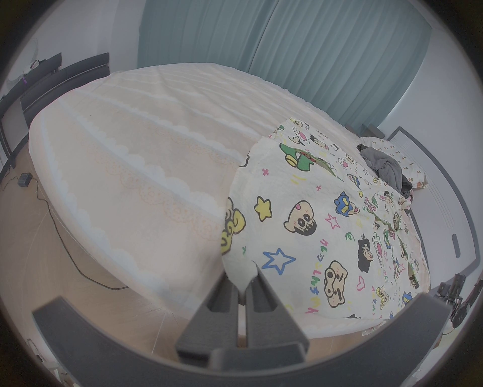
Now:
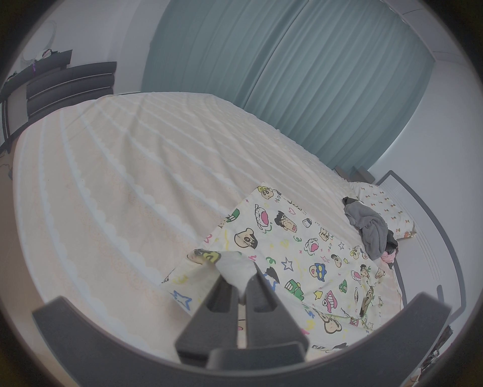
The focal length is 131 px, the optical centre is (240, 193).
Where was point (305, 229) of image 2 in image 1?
[335, 151]
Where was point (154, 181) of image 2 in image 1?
[206, 106]
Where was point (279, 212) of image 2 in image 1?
[311, 135]
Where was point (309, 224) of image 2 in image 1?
[337, 149]
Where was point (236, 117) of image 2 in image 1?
[246, 78]
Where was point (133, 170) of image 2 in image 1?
[184, 100]
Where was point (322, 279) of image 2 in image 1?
[359, 187]
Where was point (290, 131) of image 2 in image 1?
[297, 91]
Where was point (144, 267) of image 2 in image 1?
[224, 149]
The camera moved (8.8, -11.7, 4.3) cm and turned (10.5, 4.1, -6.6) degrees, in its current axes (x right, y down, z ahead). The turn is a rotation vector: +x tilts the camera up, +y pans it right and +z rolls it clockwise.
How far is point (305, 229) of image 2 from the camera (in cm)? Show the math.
In image 1: (335, 151)
Lens distortion: too large to triangulate
Depth ≈ 29.8 cm
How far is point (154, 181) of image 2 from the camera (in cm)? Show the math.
In image 1: (206, 106)
Lens distortion: too large to triangulate
Depth ≈ 20.9 cm
